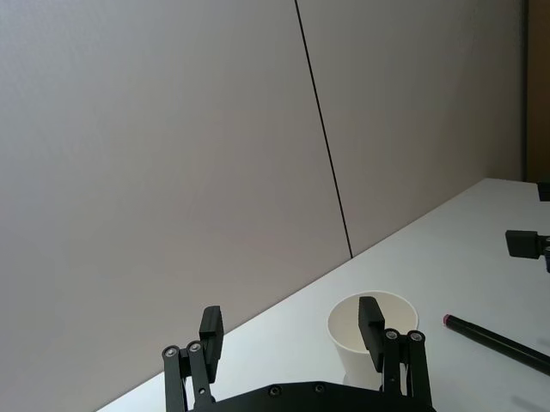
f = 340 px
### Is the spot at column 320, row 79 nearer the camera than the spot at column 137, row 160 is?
No

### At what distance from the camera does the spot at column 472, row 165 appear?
Roughly 829 millimeters

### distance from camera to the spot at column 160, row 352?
Roughly 555 millimeters

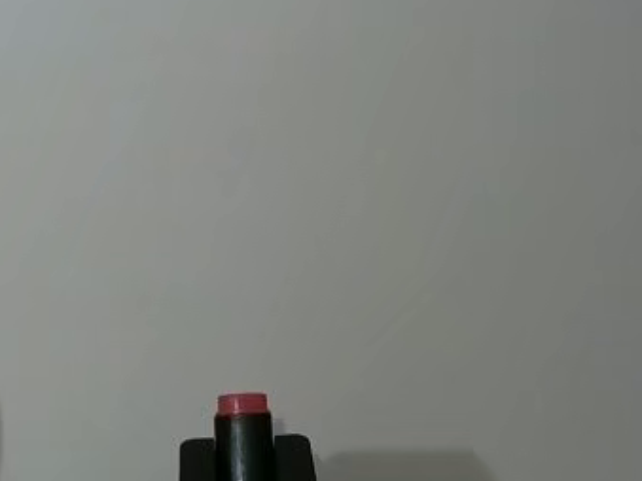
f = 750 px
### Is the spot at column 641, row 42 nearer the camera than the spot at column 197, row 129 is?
No

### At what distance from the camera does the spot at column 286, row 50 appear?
Roughly 321 millimeters

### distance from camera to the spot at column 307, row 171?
Roughly 302 millimeters

